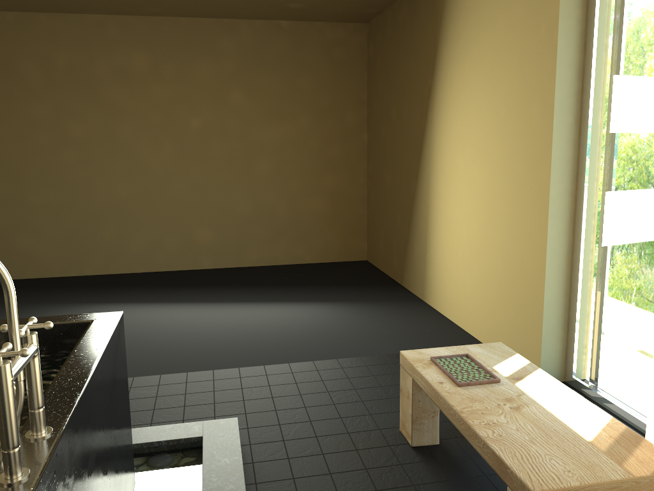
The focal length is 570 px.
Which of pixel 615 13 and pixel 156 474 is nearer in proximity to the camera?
pixel 156 474

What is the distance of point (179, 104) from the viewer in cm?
596

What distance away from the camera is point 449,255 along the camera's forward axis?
436 centimetres

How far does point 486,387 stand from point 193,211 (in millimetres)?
4529

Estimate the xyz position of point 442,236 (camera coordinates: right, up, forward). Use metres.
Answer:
(0.91, 0.00, 4.47)

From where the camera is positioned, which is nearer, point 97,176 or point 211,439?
point 211,439

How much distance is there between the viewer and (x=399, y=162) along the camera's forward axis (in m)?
5.39

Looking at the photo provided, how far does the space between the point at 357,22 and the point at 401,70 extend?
1.28m

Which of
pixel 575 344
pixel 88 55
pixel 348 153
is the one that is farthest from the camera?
pixel 348 153

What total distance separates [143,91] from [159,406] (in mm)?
3890

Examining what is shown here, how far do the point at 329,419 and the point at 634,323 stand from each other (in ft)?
5.07

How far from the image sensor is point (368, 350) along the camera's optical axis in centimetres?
377

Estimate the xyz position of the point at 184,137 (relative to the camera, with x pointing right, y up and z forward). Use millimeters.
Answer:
(-1519, 1060, 6027)

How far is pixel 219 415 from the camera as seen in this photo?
288cm

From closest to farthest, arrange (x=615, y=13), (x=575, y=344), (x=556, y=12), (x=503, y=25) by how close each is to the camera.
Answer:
(x=615, y=13) < (x=556, y=12) < (x=575, y=344) < (x=503, y=25)

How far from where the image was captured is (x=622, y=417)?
2800mm

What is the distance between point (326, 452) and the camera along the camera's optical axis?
252cm

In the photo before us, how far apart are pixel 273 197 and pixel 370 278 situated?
147 cm

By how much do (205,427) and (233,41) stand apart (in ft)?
14.7

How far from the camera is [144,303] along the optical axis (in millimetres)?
4954

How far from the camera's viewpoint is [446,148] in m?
4.32

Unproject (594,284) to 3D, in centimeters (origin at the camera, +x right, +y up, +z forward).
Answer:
(140, -25, 298)

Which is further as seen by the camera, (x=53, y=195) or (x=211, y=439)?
(x=53, y=195)
